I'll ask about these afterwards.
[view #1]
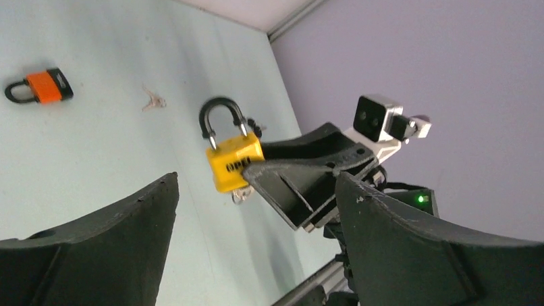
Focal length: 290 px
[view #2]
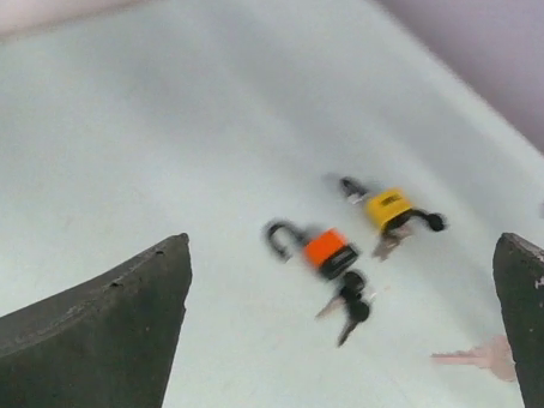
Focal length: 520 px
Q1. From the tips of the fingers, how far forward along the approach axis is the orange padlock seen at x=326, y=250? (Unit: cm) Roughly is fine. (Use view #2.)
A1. 21

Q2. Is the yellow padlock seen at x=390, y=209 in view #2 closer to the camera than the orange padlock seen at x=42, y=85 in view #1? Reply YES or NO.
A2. NO

